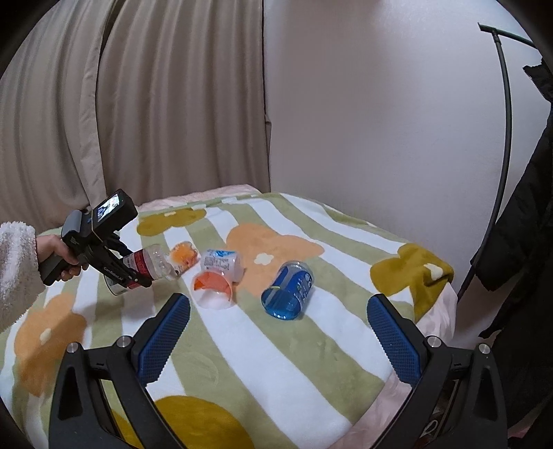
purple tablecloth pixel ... Purple tablecloth not found
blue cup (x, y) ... (x=289, y=290)
